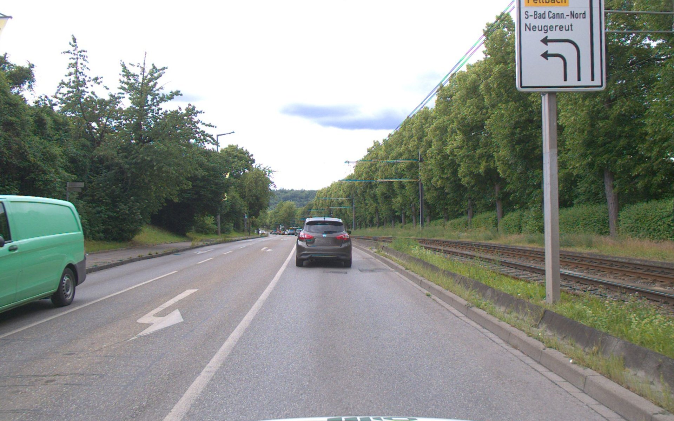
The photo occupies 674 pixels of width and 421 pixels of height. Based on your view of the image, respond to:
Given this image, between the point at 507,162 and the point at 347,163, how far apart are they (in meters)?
26.7

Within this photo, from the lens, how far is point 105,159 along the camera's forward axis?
103ft

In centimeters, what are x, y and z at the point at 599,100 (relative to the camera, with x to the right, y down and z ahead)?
(1176, -466, 2595)

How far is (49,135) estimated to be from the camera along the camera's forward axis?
25.9m

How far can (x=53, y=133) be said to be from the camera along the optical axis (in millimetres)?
26236

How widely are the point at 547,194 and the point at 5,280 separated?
102 ft

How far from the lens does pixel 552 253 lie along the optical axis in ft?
76.2

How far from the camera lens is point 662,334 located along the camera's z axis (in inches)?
205

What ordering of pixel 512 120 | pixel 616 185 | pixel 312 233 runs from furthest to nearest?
pixel 512 120 → pixel 616 185 → pixel 312 233

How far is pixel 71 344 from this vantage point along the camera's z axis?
681 centimetres

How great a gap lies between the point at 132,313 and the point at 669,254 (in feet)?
55.5

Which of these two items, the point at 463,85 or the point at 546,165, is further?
the point at 463,85

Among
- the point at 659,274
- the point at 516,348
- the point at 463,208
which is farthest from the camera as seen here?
the point at 463,208

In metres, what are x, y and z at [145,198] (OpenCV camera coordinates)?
(-10.78, -0.45, 31.08)

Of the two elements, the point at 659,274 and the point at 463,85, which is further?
the point at 463,85

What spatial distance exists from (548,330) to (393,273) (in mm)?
9509

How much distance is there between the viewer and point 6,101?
23438mm

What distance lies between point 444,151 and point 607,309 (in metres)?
42.3

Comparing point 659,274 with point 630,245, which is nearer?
point 659,274

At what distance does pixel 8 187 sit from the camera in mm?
23256

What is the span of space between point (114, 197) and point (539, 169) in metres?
24.5

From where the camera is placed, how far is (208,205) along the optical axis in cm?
4617

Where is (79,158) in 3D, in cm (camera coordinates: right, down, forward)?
(-1275, -224, 2748)
